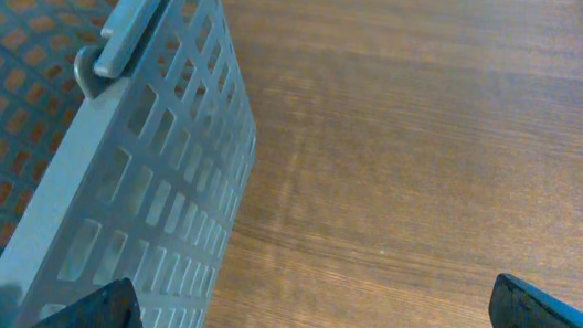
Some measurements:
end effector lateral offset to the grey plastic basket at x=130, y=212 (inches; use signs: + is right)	-3.8
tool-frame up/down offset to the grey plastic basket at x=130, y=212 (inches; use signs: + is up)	-1.2
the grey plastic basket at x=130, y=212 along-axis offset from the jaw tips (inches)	3.4
